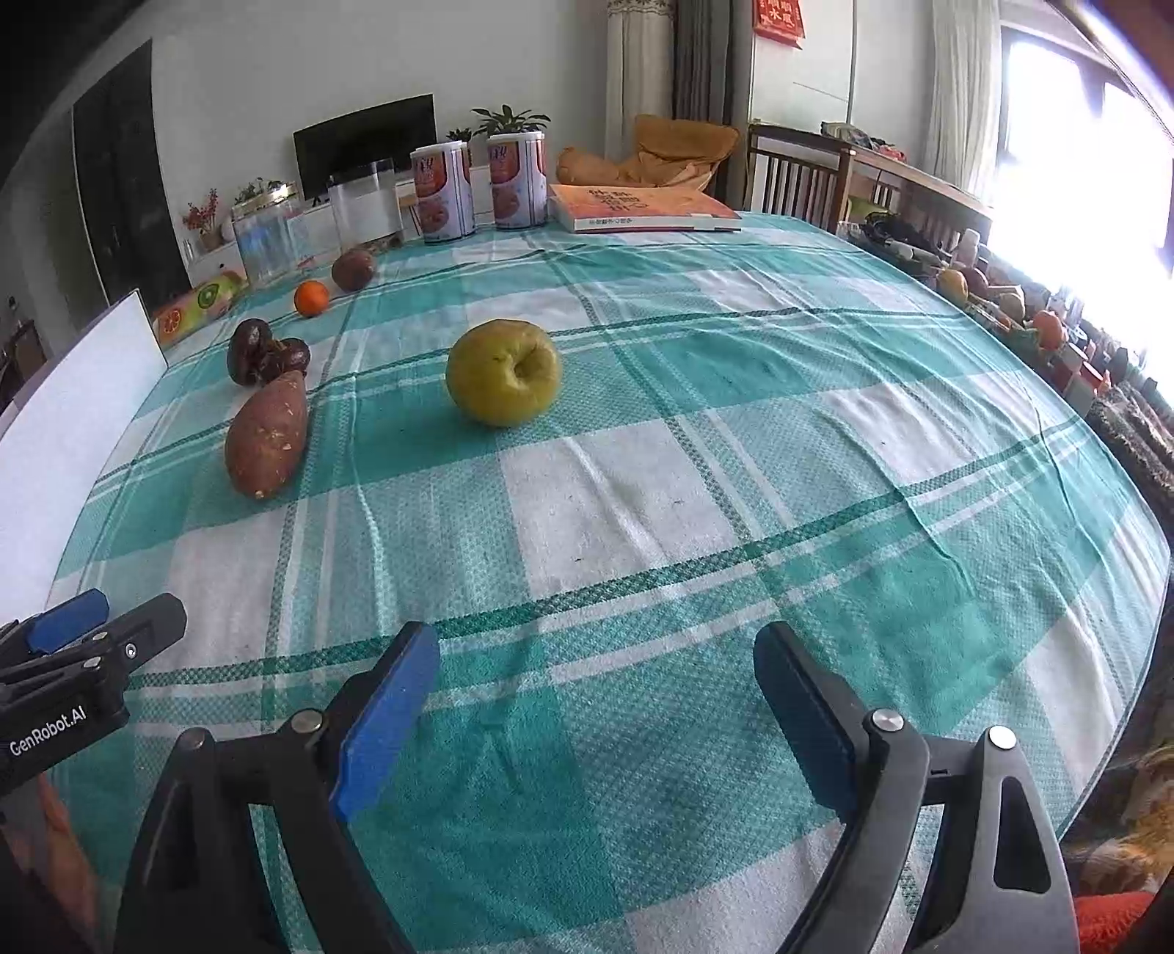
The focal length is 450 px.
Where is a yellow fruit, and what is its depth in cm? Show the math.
Pixel: (503, 376)
Endpoints: (450, 394), (557, 351)
Apparent size = √((557 − 450)² + (394 − 351)²) = 115 px
Actual size ≈ 4.8 cm
Distance from the camera = focal length × actual size ÷ apparent size = 450 × 4.8 ÷ 115 = 18.8 cm
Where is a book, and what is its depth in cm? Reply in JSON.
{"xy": [580, 207], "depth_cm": 42.2}
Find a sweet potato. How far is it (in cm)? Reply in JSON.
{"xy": [266, 432], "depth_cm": 15.8}
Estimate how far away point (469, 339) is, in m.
0.175
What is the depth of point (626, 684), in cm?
12.4
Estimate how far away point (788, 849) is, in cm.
8.6
